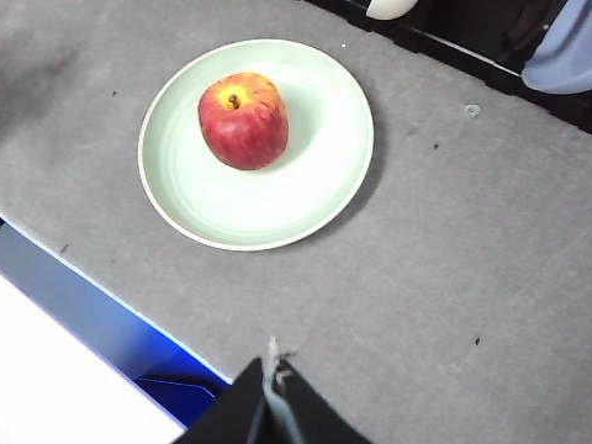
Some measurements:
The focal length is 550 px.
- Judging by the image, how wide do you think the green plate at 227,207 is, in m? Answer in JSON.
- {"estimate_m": 0.196}
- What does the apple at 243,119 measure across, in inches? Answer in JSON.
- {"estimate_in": 2.6}
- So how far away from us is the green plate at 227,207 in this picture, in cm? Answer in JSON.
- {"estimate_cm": 46.7}
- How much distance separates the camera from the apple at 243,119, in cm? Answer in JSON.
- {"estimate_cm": 41.9}
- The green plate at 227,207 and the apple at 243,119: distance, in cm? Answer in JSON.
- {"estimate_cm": 8.0}
